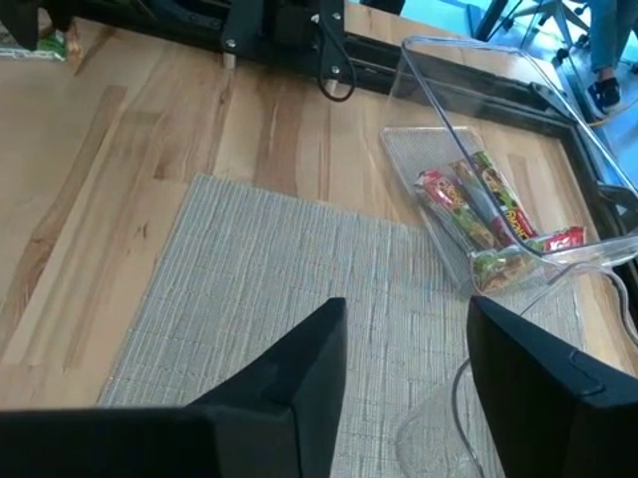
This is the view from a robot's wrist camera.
Distance of the spot at pixel x=606, y=80 relative to the spot at pixel x=418, y=428, in cm? Answer: about 270.9 centimeters
How far is the spot at pixel x=515, y=79 away from the spot at pixel x=327, y=195, in cm? Answer: about 34.5 centimeters
How far does the spot at pixel x=515, y=79 lie from the point of view of this shot, in cm? Answer: about 54.6 centimeters
Judge whether the spot at pixel x=418, y=428 lies more than 10 centimeters away from the camera. Reply YES or NO. Answer: YES
Any idea how far the spot at pixel x=493, y=375 is from the spot at pixel x=392, y=105, in cm? Answer: about 43.8 centimeters
